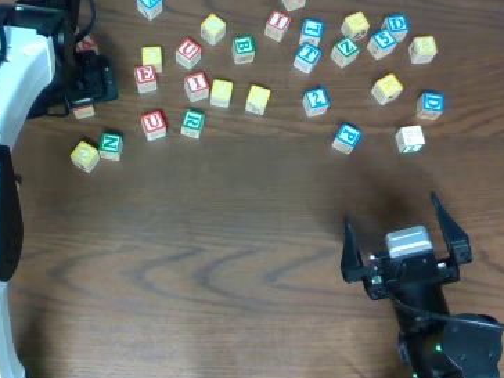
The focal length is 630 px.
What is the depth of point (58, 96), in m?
0.815
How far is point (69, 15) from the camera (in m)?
0.750
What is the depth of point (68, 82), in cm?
78.4
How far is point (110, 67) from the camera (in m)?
0.861
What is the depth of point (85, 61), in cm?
84.2
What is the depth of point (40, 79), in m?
0.640
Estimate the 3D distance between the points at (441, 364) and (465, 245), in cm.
14.9
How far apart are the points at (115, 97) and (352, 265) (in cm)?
37.4
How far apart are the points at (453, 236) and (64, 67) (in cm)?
47.8
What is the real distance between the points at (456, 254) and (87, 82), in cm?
49.6
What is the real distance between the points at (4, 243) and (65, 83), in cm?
30.3
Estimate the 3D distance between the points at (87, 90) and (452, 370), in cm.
53.5
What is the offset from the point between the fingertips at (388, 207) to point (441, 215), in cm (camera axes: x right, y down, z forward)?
4.4, 0.7, -4.7
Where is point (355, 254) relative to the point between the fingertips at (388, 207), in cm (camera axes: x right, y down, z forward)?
-4.9, 5.3, -3.2
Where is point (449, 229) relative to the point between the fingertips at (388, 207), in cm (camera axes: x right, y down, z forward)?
4.7, 2.1, -6.3
